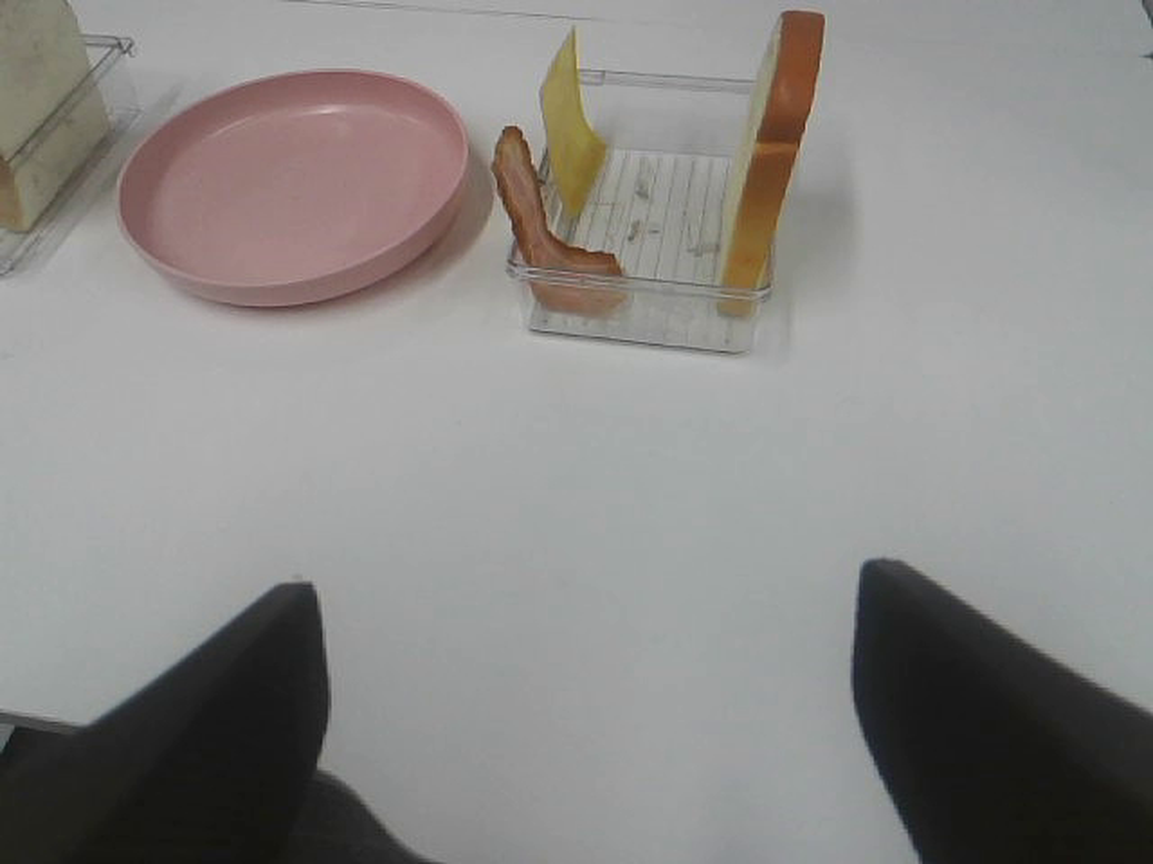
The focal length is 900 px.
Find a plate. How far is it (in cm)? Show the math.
Position in the image: (290, 189)
Opposite edges: (119, 188), (462, 188)
Size in pixels = 462 − 119 = 343 px
True size ≈ 19.9 cm
Depth = focal length × true size ÷ size in pixels = 900 × 19.9 ÷ 343 = 52.2 cm
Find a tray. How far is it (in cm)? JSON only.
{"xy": [671, 126], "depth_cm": 57.1}
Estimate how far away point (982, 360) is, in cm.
46.1
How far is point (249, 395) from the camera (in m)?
0.461
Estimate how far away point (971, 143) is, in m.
0.578
